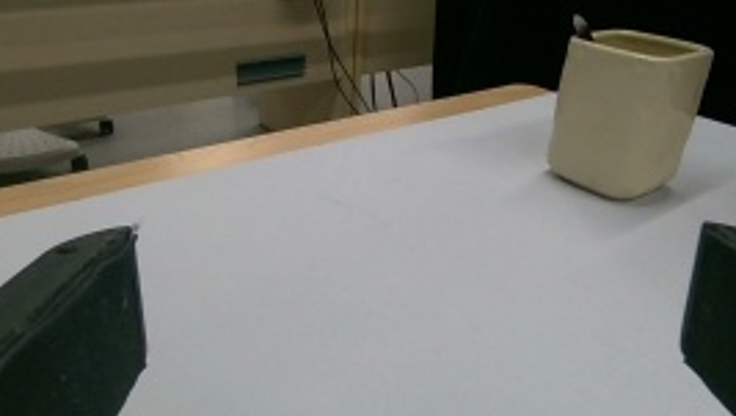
Between the spot at pixel (x=613, y=191) and the spot at pixel (x=17, y=61), which is at greater depth? Tell me briefly.

the spot at pixel (x=17, y=61)

Is it the distant cup at (x=629, y=114) or the spot at pixel (x=428, y=9) that's closer to the camera? Tell me briefly.

Closer: the distant cup at (x=629, y=114)

Quick one: depth of the spot at pixel (x=285, y=276)? Answer in a sentence.

Its depth is about 13.4in.

In terms of distance to the camera, which is greater: the spot at pixel (x=467, y=185) or the spot at pixel (x=318, y=367)? Tell me briefly.

Probably the spot at pixel (x=467, y=185).

I'd like the distance from the camera to the spot at pixel (x=175, y=205). Answer in a sentence.

Its depth is about 16.1in.

Compute the norm of the vector from the distant cup at (x=629, y=114) to the spot at pixel (x=613, y=191). Tell me briefly.

Estimated: 2.4in.

